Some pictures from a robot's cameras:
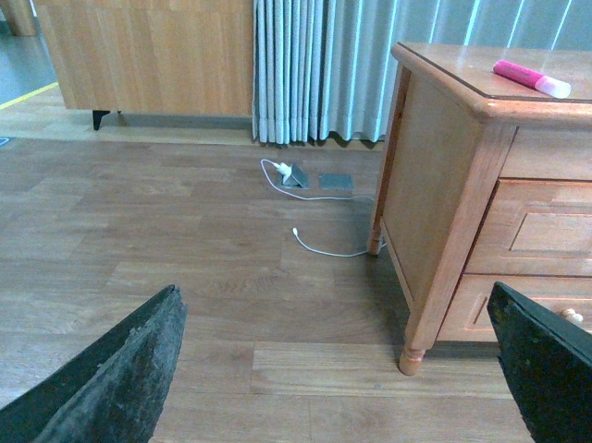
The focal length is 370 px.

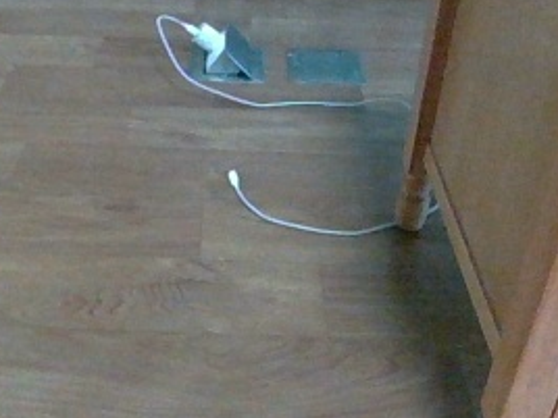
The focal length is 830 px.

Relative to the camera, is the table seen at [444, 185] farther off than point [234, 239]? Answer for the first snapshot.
No.
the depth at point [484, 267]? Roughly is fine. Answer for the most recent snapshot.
Roughly 0.71 m.
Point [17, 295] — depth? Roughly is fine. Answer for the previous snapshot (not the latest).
Roughly 0.82 m.
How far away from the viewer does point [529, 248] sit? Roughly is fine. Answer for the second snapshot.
Roughly 0.57 m.
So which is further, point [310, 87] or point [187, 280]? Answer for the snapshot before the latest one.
Point [310, 87].
